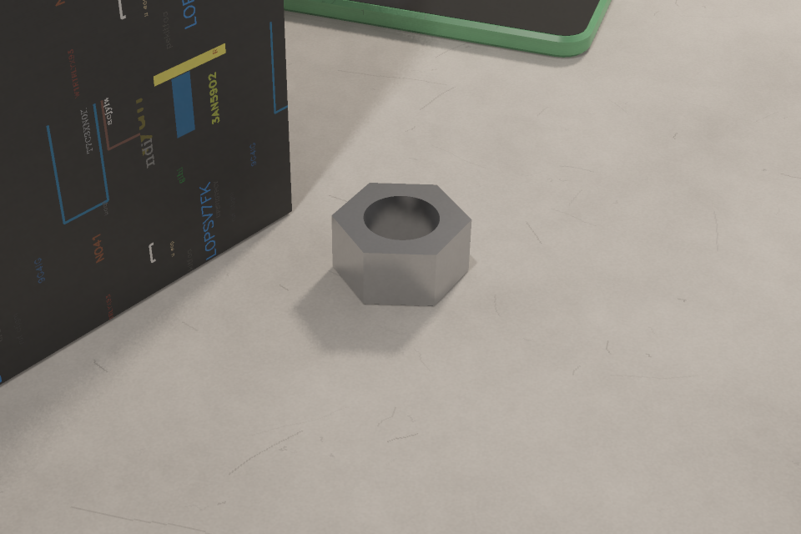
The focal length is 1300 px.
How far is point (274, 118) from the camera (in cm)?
34.9
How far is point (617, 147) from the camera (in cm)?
40.4
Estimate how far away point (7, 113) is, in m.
0.28
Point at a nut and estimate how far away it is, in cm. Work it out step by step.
Location: (400, 261)
Opposite edges: (332, 242), (469, 246)
Size in the image = √((469 - 332)² + (246 - 242)²) = 137 px
Real size ≈ 3.6 cm
Distance from the camera = focal length · real size / size in the image = 1300 · 3.6 / 137 = 34.2 cm
